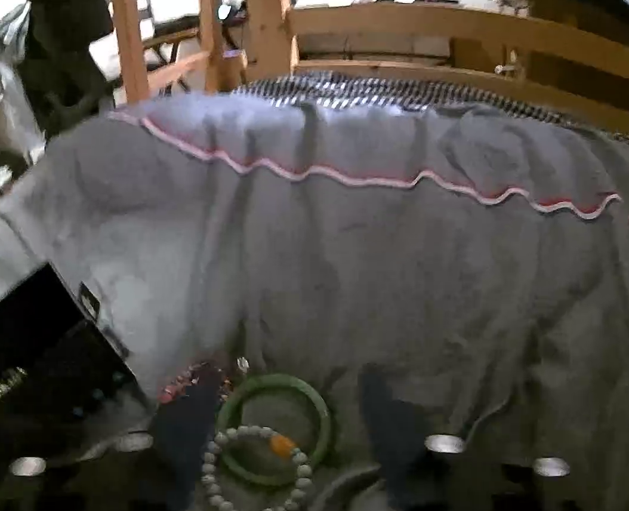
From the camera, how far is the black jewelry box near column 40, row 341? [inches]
10.4 in
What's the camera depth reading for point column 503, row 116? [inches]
18.4 in
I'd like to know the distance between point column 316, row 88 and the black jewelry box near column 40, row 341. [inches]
27.8 in
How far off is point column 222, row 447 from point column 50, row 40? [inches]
24.8 in
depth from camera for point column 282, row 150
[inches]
17.1 in
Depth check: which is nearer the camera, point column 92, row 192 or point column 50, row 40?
point column 92, row 192
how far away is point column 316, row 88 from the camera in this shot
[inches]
29.6 in
